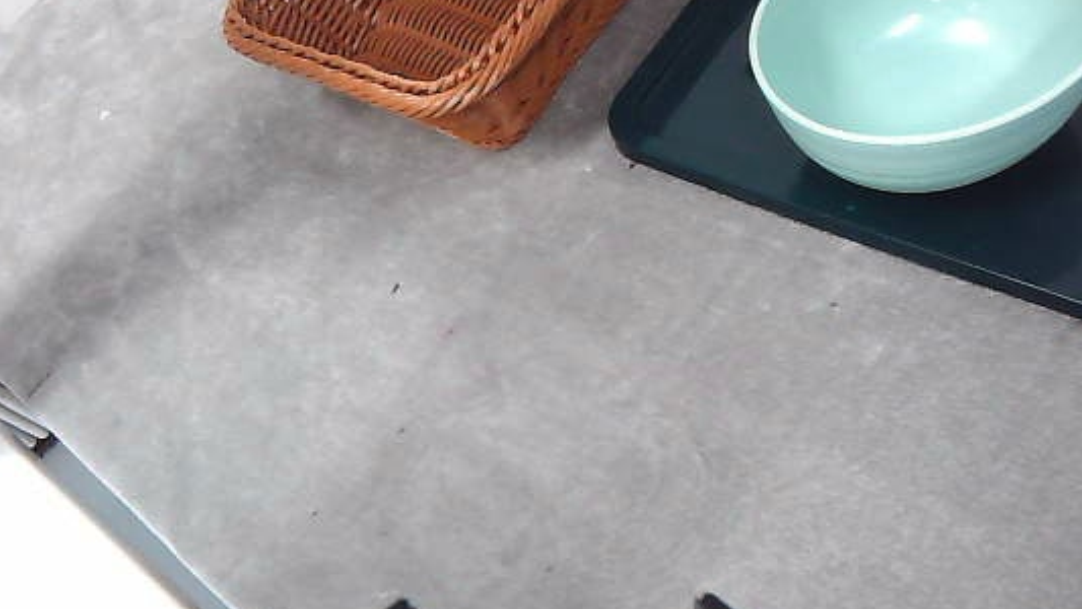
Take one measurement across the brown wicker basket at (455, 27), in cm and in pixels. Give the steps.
Actual span ≈ 18.4 cm
Opposite edges: (226, 36), (595, 36)
Apparent span = 595 − 226 = 369 px
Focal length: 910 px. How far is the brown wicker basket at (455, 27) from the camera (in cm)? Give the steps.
Depth = focal length × actual span ÷ apparent span = 910 × 18.4 ÷ 369 = 45.4 cm
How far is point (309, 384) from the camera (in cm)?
41.8
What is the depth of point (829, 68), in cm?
36.4
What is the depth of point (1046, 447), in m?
0.29
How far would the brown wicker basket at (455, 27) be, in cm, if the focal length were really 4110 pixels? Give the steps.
Depth = focal length × actual span ÷ apparent span = 4110 × 18.4 ÷ 369 = 204.9 cm
